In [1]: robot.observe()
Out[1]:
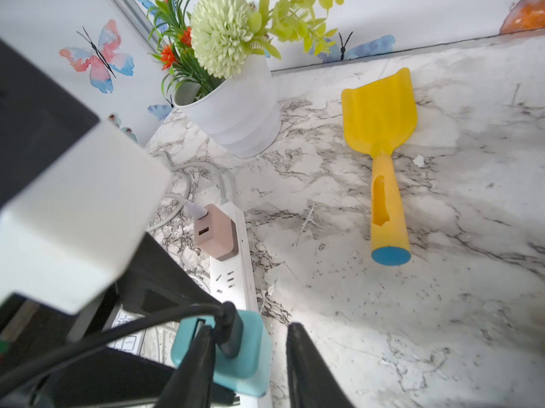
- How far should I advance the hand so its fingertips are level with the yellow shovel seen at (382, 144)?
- Something like 0.181 m.
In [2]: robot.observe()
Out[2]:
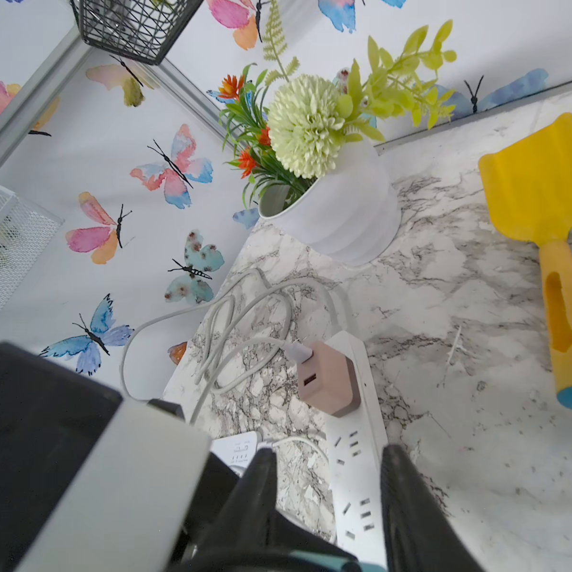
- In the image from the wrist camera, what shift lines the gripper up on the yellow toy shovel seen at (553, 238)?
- Move 0.158 m right and 0.016 m up.
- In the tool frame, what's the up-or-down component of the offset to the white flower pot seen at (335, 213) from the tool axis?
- The white flower pot seen at (335, 213) is 0.011 m up.
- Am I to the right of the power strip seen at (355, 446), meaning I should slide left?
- no
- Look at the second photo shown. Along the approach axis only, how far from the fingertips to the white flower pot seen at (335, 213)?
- 0.225 m or so.
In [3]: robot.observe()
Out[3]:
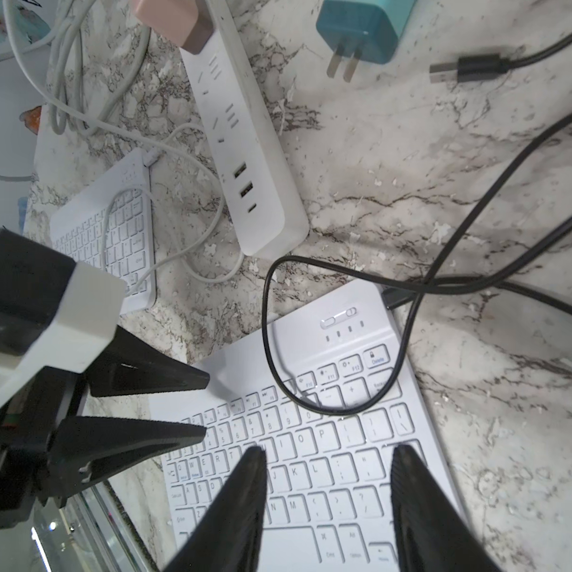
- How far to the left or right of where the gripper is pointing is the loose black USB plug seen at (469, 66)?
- 0.068 m right.
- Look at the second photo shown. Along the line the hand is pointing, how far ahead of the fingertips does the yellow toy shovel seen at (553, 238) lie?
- About 0.148 m, forward only.
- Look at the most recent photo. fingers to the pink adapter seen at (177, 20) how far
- My estimate: 0.259 m.
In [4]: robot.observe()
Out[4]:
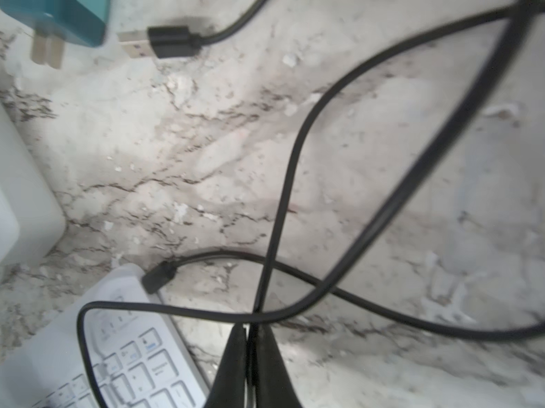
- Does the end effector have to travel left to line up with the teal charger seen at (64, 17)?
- yes
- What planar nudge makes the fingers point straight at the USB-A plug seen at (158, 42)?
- Adjust 0.037 m left and 0.102 m up.
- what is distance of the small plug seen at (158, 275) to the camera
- Roughly 0.121 m.
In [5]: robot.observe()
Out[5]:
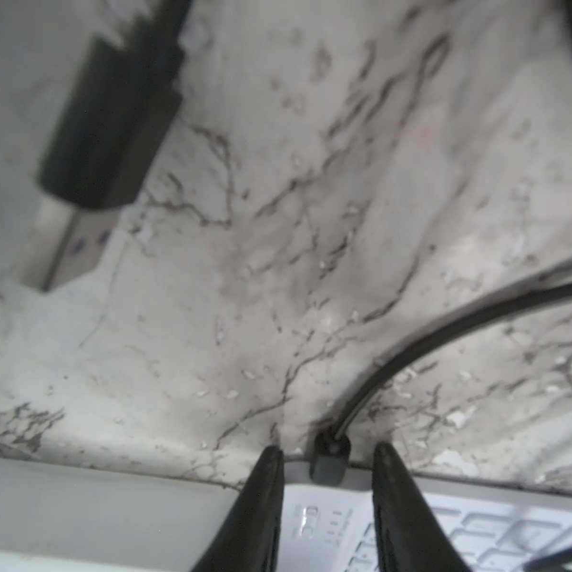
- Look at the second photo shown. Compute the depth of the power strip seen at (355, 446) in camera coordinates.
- 0.232 m, roughly.
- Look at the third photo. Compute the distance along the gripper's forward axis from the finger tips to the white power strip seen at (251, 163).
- Looks like 0.150 m.
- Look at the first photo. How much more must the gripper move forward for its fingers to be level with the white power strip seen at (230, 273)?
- Around 0.124 m to go.
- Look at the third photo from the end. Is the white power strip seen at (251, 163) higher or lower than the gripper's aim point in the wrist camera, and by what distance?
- I'd say 0.061 m up.
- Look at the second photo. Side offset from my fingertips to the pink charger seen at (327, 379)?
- For the pink charger seen at (327, 379): 0.005 m right.
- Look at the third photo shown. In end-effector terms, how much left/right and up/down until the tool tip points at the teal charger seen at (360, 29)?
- Go 0.019 m right and 0.123 m up.
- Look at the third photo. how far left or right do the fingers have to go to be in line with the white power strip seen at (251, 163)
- Something like 0.045 m left.
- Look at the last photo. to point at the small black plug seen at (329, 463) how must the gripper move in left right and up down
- Go 0.002 m right and 0.005 m up.
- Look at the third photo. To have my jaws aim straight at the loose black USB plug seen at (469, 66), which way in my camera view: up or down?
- Up, in the image.
